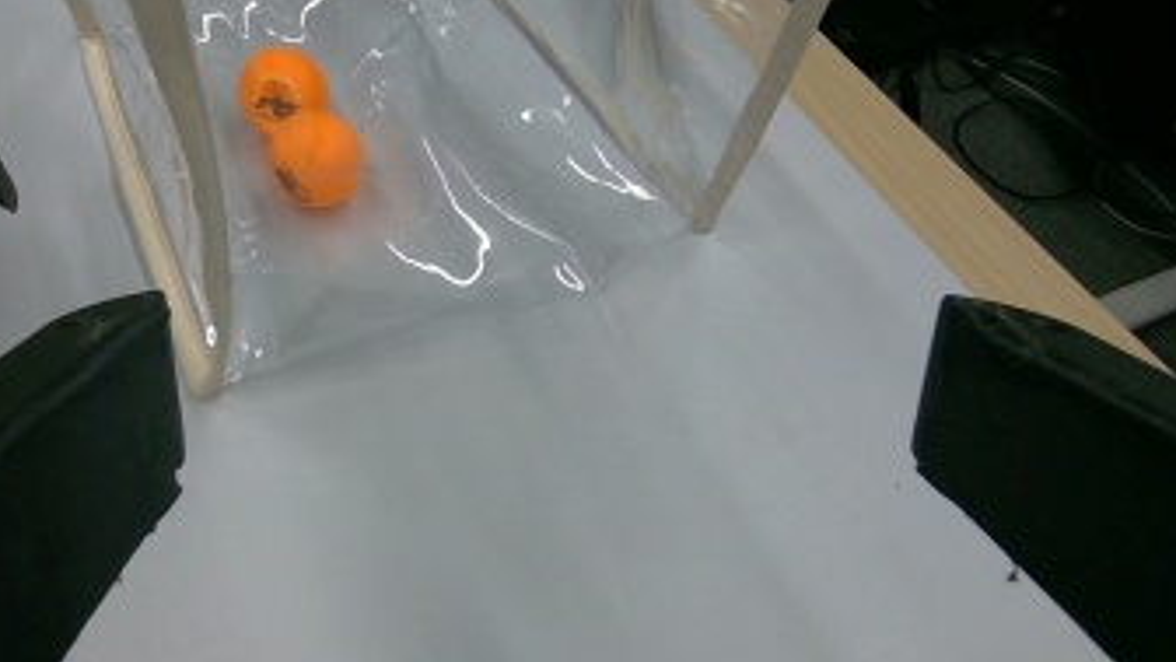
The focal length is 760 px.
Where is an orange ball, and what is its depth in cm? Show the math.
Position in the image: (316, 155)
Endpoints: (316, 113), (316, 208)
Size in pixels = 208 - 113 = 95 px
Real size ≈ 4.0 cm
Depth = focal length × real size / size in pixels = 760 × 4.0 / 95 = 32.0 cm
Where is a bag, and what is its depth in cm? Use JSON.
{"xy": [547, 8], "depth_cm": 42.9}
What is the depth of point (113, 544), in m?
0.071
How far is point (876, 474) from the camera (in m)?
0.302
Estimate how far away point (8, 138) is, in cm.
32.6
